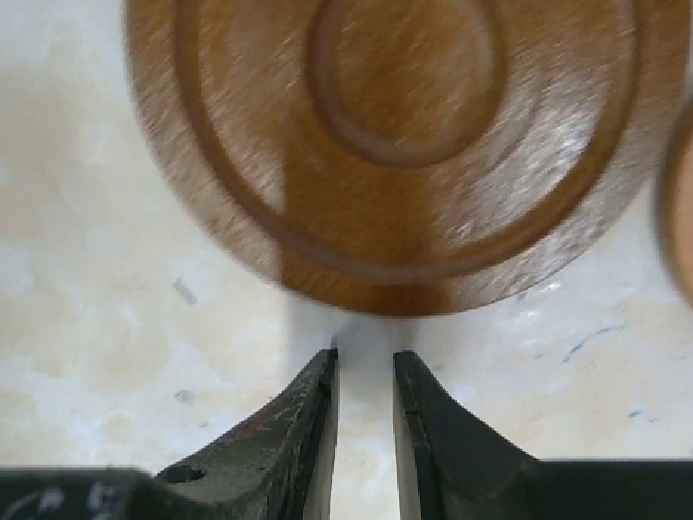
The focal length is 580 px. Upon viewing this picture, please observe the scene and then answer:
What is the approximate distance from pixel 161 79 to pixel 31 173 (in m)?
0.043

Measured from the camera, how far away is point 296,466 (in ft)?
0.261

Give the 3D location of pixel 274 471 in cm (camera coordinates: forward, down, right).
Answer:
(7.0, 2.6, -0.9)

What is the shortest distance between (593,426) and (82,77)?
0.153m

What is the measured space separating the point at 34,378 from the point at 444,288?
112 mm

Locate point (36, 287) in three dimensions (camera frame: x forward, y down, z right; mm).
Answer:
(147, 7, -77)

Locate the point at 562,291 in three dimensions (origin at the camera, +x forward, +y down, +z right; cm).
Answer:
(14.0, 0.8, 5.3)

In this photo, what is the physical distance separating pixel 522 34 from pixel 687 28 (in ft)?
0.105

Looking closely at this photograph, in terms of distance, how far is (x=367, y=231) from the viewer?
12.7 centimetres

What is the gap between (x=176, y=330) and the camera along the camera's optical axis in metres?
0.150

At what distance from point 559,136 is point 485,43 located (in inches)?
0.96

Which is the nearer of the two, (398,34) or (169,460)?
(398,34)

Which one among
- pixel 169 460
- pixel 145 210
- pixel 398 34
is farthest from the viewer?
pixel 169 460

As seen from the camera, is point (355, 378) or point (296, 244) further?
point (355, 378)

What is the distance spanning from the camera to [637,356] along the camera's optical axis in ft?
0.475

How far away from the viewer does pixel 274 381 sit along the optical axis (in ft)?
0.505

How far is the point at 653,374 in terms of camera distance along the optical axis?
147mm

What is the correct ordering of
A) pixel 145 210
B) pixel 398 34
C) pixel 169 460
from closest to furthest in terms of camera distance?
pixel 398 34, pixel 145 210, pixel 169 460

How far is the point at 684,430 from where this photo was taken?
0.153 m

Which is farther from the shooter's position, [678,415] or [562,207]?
[678,415]

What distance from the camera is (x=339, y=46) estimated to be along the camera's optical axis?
114 mm

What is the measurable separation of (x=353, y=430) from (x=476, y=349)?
4.1cm

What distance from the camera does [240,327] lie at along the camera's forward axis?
148 mm
